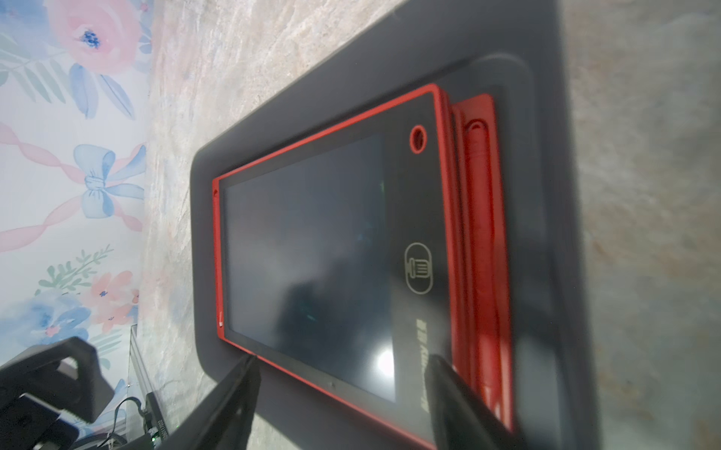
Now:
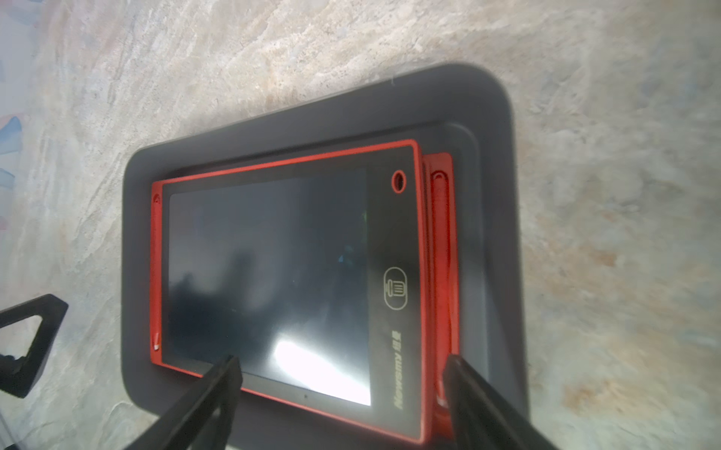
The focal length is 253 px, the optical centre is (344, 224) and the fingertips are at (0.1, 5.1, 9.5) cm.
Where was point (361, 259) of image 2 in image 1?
[380, 236]
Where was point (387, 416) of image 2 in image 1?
[410, 416]
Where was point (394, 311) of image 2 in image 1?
[418, 295]
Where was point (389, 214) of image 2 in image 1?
[409, 180]
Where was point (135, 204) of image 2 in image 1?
[201, 201]
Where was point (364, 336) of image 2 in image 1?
[387, 323]
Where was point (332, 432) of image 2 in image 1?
[358, 425]
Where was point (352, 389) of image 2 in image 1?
[374, 381]
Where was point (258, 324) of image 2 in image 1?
[295, 307]
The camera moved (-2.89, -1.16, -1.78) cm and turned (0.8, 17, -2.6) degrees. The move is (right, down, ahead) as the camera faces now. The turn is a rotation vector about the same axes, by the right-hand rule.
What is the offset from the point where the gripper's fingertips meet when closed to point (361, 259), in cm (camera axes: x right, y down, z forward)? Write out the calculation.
Match in image 1: (380, 236)
Lens distortion: small
Corrected for the turn = (380, 236) rotated by (-0.8, -17, 2.6) degrees = (304, 240)
Shift in x = 304 - 361 = -57 px
Pixels from centre = 304 - 344 = -40 px
Depth = (focal length · move right - pixels from centre · move ahead) / shift = (253 · (-2.89) - (-40) · (-1.78)) / (-57) = (-731.17 - 71.2) / (-57) = -802.37 / (-57) = 14.1 cm
Right of the camera ≈ 0.9 cm
Down from the camera ≈ 1.8 cm
Offset = (right, down, depth) - fingertips = (0.9, 1.8, 14.1) - (0.1, 5.1, 9.5) = (0.8, -3.3, 4.6) cm
Is that point where the fingertips would close? no
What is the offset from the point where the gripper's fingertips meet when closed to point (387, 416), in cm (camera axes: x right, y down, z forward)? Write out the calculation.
Match in image 1: (410, 416)
Lens distortion: small
Corrected for the turn = (410, 416) rotated by (-0.8, -17, 2.6) degrees = (325, 417)
Shift in x = 325 - 387 = -62 px
Pixels from centre = 325 - 344 = -19 px
Depth = (focal length · move right - pixels from centre · move ahead) / shift = (253 · (-2.89) - (-19) · (-1.78)) / (-62) = (-731.17 - 33.82) / (-62) = -764.99 / (-62) = 12.3 cm
Right of the camera ≈ 2.1 cm
Down from the camera ≈ 8.7 cm
Offset = (right, down, depth) - fingertips = (2.1, 8.7, 12.3) - (0.1, 5.1, 9.5) = (2.0, 3.6, 2.8) cm
Is that point where the fingertips would close? no
